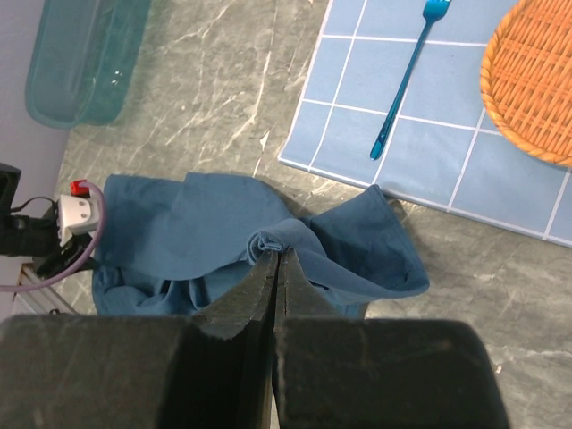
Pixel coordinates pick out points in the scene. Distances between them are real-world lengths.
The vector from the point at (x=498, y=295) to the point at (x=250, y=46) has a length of 17.3 inches.
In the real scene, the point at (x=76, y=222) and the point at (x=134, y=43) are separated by 14.5 inches, point to point.
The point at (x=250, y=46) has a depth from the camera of 19.7 inches.
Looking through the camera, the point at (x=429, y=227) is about 14.1 inches away.
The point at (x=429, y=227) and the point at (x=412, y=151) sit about 3.2 inches from each other.
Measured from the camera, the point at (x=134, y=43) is 25.2 inches away.
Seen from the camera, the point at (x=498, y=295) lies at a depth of 12.8 inches.
